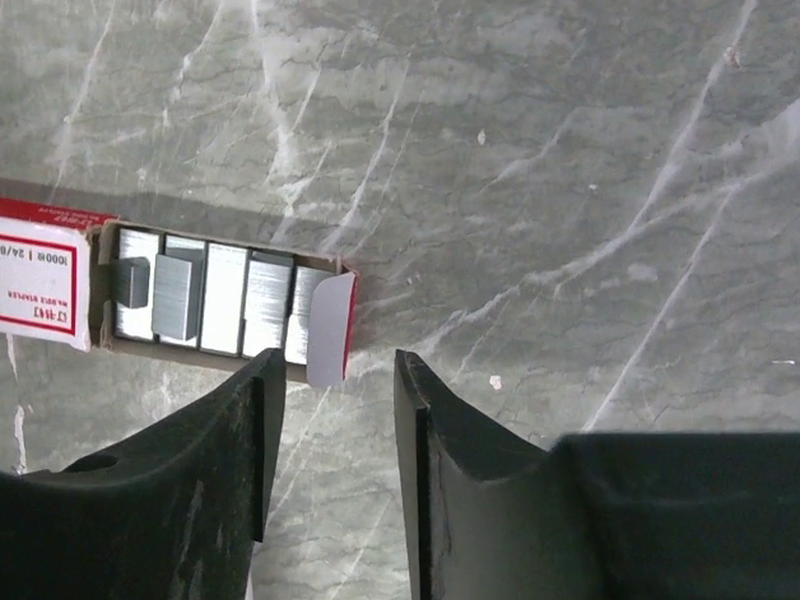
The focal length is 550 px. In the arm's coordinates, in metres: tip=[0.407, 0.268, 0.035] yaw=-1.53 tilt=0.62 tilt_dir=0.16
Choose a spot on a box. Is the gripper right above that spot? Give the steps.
Box: pixel (18, 266)
Where the gripper would land: (346, 344)
Error right in the image: about -0.094 m
Error up in the image: about 0.025 m
Image right, in the arm's axes = (cos(yaw), sin(yaw)) = (cos(-1.53), sin(-1.53)) = (0.041, -0.999)
Image up, in the arm's axes = (-sin(yaw), cos(yaw)) = (0.999, 0.041)
Move = error right * image right + error up * image up = -0.094 * (0.041, -0.999) + 0.025 * (0.999, 0.041) = (0.021, 0.095) m
Target = tip + move = (0.407, 0.268) + (0.021, 0.095) = (0.428, 0.363) m
Length of the move = sqrt(0.021^2 + 0.095^2) = 0.097 m
Lined up (within 0.02 m)? 0.097 >= 0.02, so no
